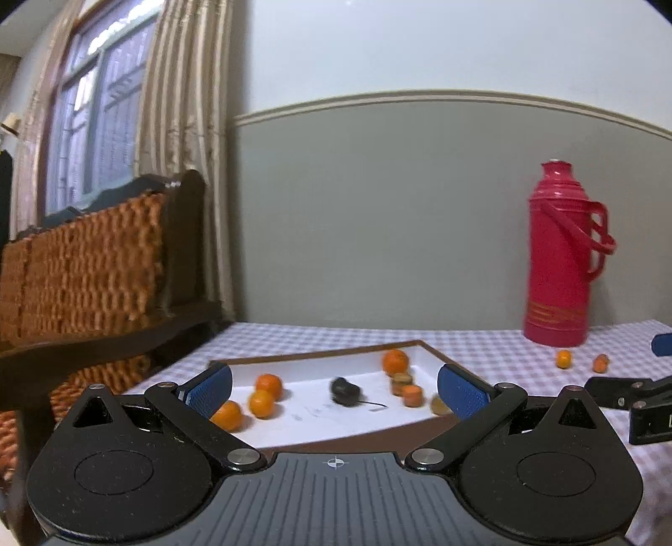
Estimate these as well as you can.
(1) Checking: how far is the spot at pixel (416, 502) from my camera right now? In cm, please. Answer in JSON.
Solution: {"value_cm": 4.7}
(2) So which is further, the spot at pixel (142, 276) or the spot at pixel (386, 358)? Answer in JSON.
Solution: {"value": "spot at pixel (142, 276)"}
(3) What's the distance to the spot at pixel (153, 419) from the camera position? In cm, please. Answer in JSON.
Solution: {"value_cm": 7.9}
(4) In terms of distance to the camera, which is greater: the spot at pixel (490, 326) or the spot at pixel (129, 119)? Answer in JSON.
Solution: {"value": "spot at pixel (129, 119)"}
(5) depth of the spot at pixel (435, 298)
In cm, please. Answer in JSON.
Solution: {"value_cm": 69.5}
